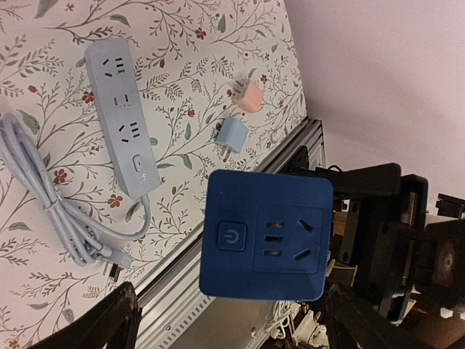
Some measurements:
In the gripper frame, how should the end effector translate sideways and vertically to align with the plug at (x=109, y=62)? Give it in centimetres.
Move 12.1 centimetres left and 9.7 centimetres up.

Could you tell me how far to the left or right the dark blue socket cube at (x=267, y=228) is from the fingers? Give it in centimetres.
Approximately 1.6 centimetres right.

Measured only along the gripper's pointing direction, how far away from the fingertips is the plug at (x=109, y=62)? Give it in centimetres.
17.2 centimetres from the fingertips.

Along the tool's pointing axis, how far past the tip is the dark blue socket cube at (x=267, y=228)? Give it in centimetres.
I'd say 2.5 centimetres.

